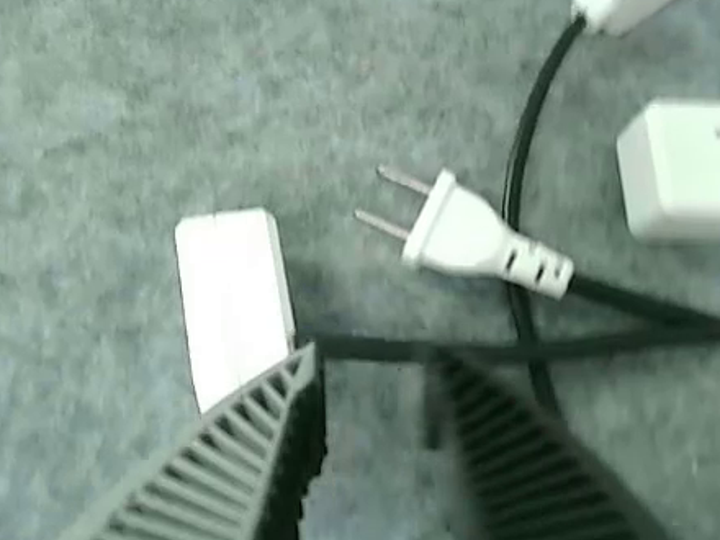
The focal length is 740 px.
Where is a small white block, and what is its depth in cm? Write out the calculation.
Location: (234, 305)
Edges: (185, 315), (290, 301)
Size in the image = sqrt((290 - 185)^2 + (315 - 301)^2) = 106 px
Real size: about 2.1 cm
Distance from the camera = focal length * real size / size in the image = 740 * 2.1 / 106 = 14.7 cm
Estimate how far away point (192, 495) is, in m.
0.089
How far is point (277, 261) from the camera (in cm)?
15.7
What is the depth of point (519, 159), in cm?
19.3
